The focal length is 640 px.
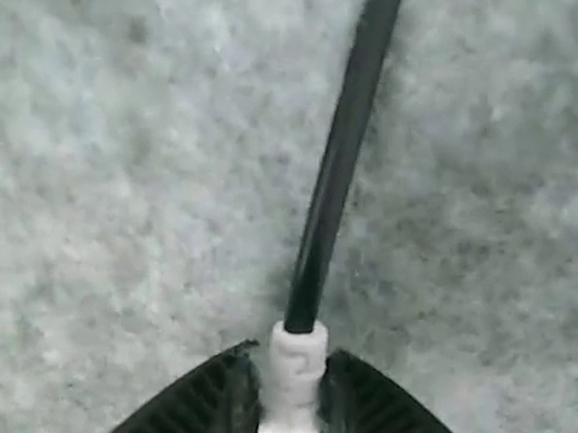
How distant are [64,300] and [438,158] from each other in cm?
7.8

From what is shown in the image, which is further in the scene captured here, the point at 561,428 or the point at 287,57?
the point at 561,428

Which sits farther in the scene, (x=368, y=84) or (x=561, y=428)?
(x=561, y=428)

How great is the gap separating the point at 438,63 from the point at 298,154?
0.03 metres

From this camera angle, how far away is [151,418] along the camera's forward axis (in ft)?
0.33

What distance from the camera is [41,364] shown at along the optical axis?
0.452 feet

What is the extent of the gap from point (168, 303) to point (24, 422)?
4.8 centimetres

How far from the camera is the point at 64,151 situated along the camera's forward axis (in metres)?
0.12

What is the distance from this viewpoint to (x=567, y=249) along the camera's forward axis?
12.0 centimetres

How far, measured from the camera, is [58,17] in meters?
0.11

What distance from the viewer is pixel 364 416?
0.341ft

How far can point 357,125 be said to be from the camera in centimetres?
11.0

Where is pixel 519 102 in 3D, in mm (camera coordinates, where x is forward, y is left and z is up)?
(110, -39, 19)

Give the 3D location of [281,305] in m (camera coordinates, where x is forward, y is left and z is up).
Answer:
(0.129, 0.001, -0.018)

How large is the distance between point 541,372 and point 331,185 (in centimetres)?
6.3

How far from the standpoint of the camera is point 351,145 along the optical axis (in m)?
0.11

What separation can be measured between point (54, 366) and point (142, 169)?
0.05 meters

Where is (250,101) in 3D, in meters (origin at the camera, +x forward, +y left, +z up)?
(0.112, 0.007, 0.020)

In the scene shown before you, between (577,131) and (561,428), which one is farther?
(561,428)

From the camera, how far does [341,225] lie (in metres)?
0.12
